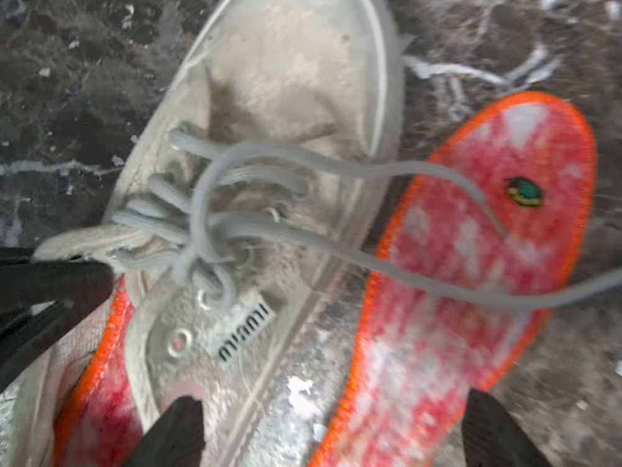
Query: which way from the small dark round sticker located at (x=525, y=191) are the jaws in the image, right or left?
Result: left
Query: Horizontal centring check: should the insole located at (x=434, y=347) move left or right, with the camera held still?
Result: left
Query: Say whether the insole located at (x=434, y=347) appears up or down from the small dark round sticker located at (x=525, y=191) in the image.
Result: down
